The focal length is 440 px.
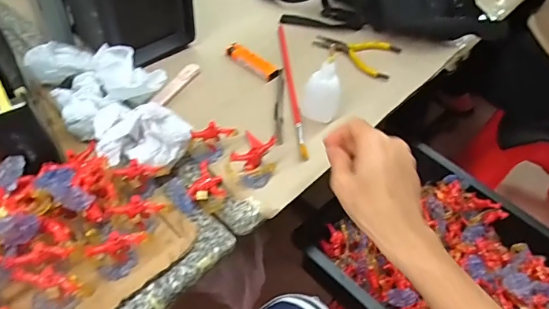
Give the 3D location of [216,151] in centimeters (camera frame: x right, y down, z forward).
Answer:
(-6.5, -0.3, 49.7)

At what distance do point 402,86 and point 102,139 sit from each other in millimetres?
411

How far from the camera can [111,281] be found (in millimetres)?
388

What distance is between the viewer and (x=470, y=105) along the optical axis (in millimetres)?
1544

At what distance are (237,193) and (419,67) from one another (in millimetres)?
359

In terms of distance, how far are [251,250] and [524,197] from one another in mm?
1028

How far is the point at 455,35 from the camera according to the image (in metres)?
0.701

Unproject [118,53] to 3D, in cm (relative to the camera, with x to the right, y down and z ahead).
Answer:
(-18.8, -12.2, 53.3)

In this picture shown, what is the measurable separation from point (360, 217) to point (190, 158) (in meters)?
0.224

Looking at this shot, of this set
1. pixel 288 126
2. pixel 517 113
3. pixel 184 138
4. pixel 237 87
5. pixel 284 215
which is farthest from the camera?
pixel 284 215

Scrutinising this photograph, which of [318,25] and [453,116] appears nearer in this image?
[318,25]

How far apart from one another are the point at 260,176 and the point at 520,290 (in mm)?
369

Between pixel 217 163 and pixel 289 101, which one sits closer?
pixel 217 163

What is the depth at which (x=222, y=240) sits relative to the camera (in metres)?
0.445

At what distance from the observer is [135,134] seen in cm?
45.6

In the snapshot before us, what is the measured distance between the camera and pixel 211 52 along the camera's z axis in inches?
25.13

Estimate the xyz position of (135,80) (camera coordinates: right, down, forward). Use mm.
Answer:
(-161, -86, 513)

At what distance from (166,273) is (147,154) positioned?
12.2 centimetres

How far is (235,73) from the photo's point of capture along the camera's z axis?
0.628m

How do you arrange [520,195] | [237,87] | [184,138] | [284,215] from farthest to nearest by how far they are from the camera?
1. [520,195]
2. [284,215]
3. [237,87]
4. [184,138]

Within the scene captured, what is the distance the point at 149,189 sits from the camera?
1.516 feet

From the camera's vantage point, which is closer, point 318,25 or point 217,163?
point 217,163

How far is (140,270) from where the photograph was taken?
0.405 m
